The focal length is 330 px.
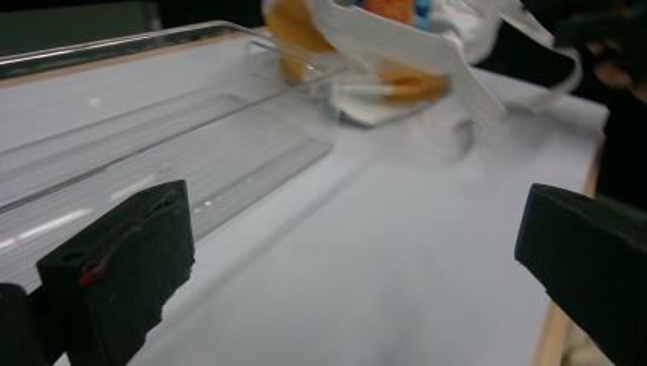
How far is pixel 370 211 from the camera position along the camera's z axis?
9.89 inches

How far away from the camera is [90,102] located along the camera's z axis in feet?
1.110

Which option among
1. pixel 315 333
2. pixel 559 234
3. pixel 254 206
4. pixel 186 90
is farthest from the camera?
pixel 186 90

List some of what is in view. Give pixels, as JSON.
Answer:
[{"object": "clear plastic tray", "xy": [153, 144]}]

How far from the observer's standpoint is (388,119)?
35.6 cm

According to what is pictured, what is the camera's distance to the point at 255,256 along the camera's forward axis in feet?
0.686

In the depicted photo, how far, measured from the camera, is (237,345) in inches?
6.55

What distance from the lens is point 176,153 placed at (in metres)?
0.285

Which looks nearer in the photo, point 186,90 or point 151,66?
point 186,90

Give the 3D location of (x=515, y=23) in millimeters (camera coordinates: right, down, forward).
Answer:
(220, -184, 378)

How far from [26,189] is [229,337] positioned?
0.193 meters

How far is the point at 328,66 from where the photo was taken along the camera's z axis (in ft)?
1.041

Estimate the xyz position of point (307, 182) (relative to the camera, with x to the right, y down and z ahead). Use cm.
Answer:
(-1.3, -0.1, 27.1)

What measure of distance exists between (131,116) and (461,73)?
30.8 cm

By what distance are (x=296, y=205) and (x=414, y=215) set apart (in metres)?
0.089

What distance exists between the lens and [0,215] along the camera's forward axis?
21.4 centimetres

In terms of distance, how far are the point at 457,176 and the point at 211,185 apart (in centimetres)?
21.0

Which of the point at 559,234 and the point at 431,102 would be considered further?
the point at 431,102
